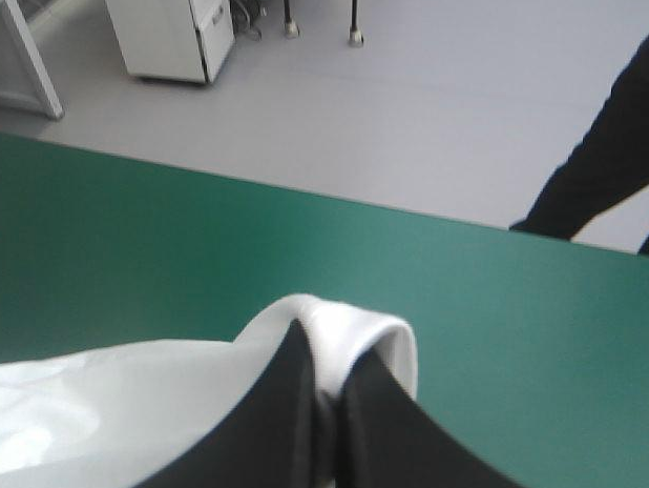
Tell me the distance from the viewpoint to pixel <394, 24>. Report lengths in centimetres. It's about 285.8cm away.
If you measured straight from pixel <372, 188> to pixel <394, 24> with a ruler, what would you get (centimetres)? approx 134.2cm
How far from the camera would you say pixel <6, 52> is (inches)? The camera is 84.2in from pixel <6, 52>.
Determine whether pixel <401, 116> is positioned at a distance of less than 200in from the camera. yep
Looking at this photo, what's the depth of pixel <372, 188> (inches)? 78.7in from the camera.
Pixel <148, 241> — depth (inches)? Around 29.6in.
